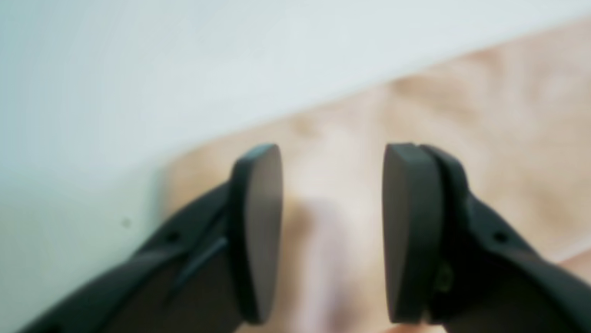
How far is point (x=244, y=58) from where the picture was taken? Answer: The camera is 7.3 inches from point (x=244, y=58).
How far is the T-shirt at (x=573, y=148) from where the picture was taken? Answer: The camera is 5.6 inches from the T-shirt at (x=573, y=148).
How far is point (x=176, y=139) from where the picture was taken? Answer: The camera is 7.1 inches from point (x=176, y=139).
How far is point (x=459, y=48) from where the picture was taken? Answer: The camera is 6.8 inches from point (x=459, y=48).
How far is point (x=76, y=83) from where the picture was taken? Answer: The camera is 7.7 inches from point (x=76, y=83).
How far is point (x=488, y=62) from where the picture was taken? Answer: The camera is 6.4 inches from point (x=488, y=62).
